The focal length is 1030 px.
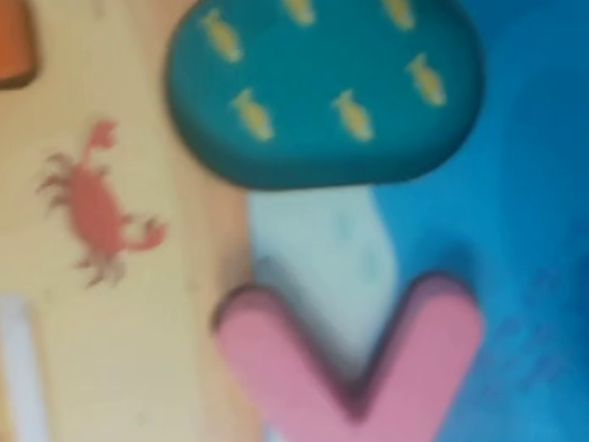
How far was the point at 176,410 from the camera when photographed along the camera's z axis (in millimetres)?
140

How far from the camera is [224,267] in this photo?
0.441ft

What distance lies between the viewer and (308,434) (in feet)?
0.45

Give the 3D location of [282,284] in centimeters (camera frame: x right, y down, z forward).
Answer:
(-0.2, 0.8, 13.6)

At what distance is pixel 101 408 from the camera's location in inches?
5.52

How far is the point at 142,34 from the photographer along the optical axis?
0.13 m

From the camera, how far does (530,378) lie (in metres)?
0.13

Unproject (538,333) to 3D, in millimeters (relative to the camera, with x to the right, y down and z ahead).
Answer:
(30, 14, 128)

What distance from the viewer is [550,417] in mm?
131

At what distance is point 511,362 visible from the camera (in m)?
0.13

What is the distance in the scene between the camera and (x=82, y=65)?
0.13 metres

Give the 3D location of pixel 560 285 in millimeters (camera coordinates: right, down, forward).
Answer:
(33, 8, 126)
